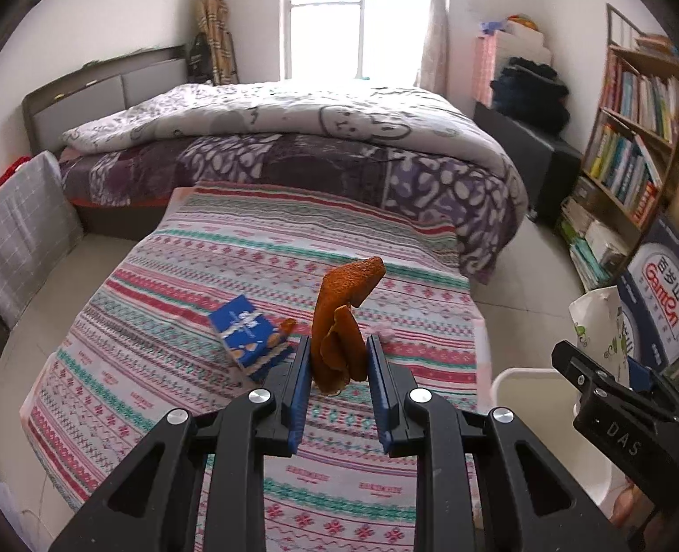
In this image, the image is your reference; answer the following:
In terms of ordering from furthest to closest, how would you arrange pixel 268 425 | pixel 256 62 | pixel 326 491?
pixel 256 62 → pixel 326 491 → pixel 268 425

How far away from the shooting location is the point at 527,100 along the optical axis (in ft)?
3.595

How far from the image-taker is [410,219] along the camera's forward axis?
0.530m

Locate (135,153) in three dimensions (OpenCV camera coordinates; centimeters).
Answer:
(-68.2, -41.3, 65.4)

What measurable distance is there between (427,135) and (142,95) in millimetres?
2055

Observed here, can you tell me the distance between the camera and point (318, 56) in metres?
1.954

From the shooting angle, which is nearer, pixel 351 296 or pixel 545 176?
pixel 351 296

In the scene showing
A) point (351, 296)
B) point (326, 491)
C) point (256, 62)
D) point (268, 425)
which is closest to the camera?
point (268, 425)

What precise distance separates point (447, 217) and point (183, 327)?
0.499 metres

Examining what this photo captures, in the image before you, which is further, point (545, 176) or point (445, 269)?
point (545, 176)

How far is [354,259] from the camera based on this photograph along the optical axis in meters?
0.405

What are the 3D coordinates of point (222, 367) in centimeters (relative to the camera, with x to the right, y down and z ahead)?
(-13.8, 10.7, 28.8)

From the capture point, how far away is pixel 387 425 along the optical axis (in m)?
0.069

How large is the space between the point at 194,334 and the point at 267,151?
0.430m

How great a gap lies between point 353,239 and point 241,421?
0.406 m

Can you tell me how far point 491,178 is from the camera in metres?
0.502

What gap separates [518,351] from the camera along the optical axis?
1.959ft

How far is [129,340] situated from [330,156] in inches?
19.55

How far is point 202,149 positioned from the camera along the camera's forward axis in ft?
1.933

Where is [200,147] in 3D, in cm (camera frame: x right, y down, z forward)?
(-36.9, -34.1, 59.7)

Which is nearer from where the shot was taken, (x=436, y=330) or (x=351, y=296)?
(x=351, y=296)

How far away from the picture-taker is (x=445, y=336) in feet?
1.076

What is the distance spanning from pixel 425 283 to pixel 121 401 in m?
0.451
